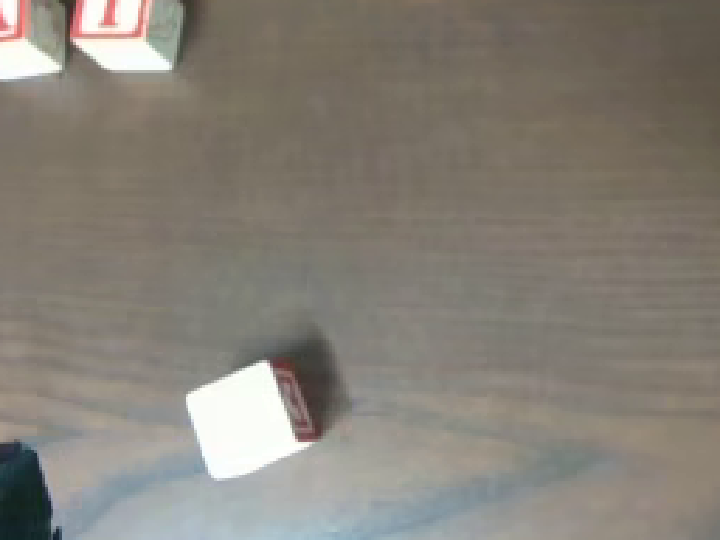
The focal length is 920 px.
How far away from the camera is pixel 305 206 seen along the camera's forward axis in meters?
0.357

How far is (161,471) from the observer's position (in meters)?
0.352

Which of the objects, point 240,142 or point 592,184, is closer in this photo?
point 592,184

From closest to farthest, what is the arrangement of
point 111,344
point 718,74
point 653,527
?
point 653,527
point 718,74
point 111,344

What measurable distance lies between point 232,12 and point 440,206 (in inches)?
4.82

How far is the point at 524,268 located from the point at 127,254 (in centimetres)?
15.4

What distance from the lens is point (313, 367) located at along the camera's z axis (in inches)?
13.61

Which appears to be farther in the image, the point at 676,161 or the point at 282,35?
the point at 282,35

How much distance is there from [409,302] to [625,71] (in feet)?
0.397

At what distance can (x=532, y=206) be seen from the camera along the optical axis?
0.337m

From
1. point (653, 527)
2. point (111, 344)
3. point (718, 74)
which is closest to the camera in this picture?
point (653, 527)

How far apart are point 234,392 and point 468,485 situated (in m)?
0.087

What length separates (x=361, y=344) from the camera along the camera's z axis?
34.3 cm

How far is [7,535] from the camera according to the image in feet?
0.325

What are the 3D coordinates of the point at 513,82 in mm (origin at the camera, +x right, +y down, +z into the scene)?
(60, -73, 347)

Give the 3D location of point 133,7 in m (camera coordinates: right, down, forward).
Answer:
(-0.086, -0.101, 0.355)

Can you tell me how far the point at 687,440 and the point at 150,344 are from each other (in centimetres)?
20.0

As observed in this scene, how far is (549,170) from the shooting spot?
338 millimetres

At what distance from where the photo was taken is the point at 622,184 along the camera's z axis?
1.084 feet

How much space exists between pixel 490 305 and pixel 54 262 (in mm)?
173

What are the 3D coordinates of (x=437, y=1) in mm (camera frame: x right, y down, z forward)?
(31, -109, 360)

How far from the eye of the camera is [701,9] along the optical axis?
1.097ft

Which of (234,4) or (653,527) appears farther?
(234,4)
